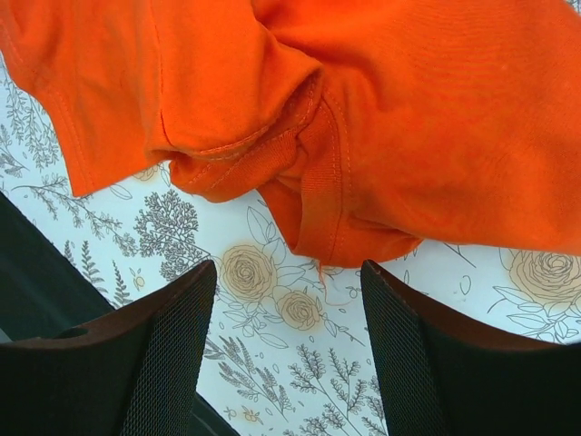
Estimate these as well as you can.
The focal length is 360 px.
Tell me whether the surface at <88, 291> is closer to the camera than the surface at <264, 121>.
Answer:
No.
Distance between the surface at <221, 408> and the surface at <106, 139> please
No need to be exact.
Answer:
21 cm.
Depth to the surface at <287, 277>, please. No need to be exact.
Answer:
22 cm.
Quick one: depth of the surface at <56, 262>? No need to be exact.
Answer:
29 cm.
